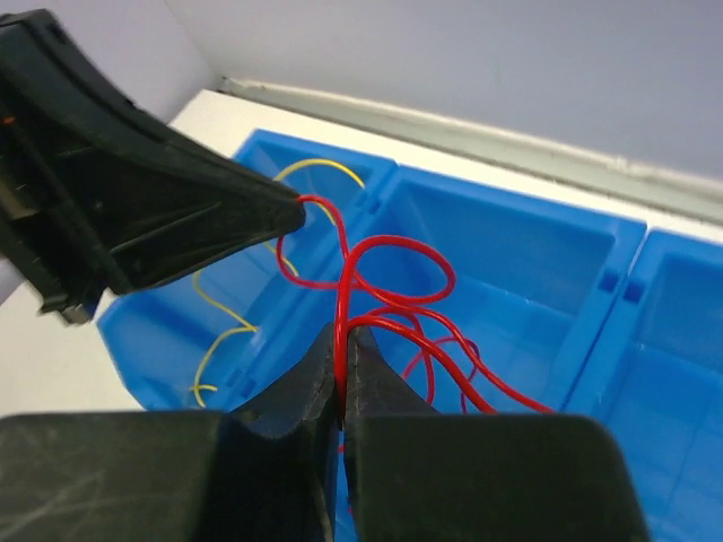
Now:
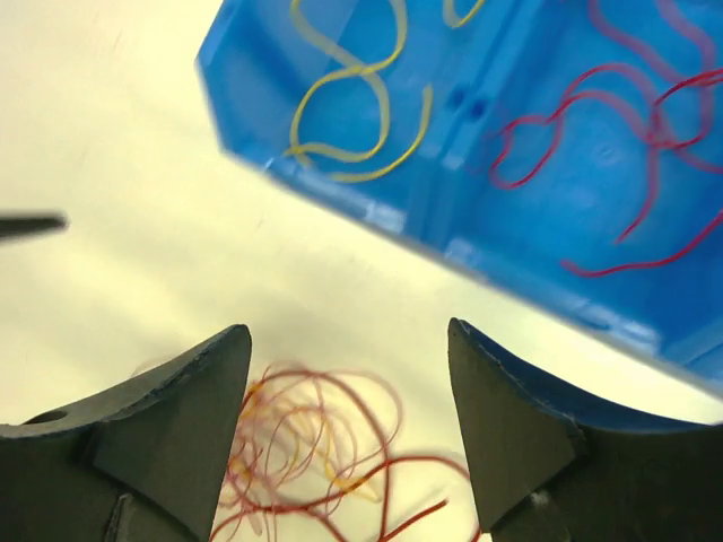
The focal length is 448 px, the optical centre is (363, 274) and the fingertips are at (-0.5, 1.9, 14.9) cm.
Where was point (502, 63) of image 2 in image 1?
[273, 354]
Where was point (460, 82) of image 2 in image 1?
[239, 365]
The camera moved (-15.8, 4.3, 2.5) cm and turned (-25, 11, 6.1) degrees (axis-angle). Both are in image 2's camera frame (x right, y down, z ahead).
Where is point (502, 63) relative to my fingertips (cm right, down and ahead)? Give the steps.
Match in image 1: (273, 354)
Lens distortion: small
With the camera's turn undone = (273, 354) rotated by (25, -11, -6.1) degrees = (175, 169)
Parallax in x = 175 − 502 = -327 px
Pixels from centre = 175 − 363 = -188 px
Depth = (focal length × move right − pixels from centre × move ahead) / parallax = (448 × (-15.8) − (-188) × 2.5) / (-327) = (-7078.4 − (-470)) / (-327) = -6608.4 / (-327) = 20.2 cm
Right of the camera = (x − centre x) × depth / focal length = (502 − 363) × 20.2 / 448 = 6.3 cm
Down from the camera = (y − centre y) × depth / focal length = (63 − 274) × 20.2 / 448 = -9.5 cm
From the fingertips = (right, down, depth) − fingertips = (6.3, -9.5, 20.2) − (-0.5, 1.9, 14.9) = (6.8, -11.4, 5.3) cm
Between the fingers? no
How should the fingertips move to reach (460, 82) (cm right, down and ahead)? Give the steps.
Match in image 1: (239, 365)
Lens distortion: small
With the camera's turn undone = (239, 365) rotated by (25, -11, -6.1) degrees = (139, 184)
Parallax in x = 139 − 460 = -321 px
Pixels from centre = 139 − 363 = -224 px
Depth = (focal length × move right − pixels from centre × move ahead) / parallax = (448 × (-15.8) − (-224) × 2.5) / (-321) = (-7078.4 − (-560)) / (-321) = -6518.4 / (-321) = 20.3 cm
Right of the camera = (x − centre x) × depth / focal length = (460 − 363) × 20.3 / 448 = 4.4 cm
Down from the camera = (y − centre y) × depth / focal length = (82 − 274) × 20.3 / 448 = -8.7 cm
From the fingertips = (right, down, depth) − fingertips = (4.4, -8.7, 20.3) − (-0.5, 1.9, 14.9) = (4.9, -10.6, 5.4) cm
Between the fingers? no
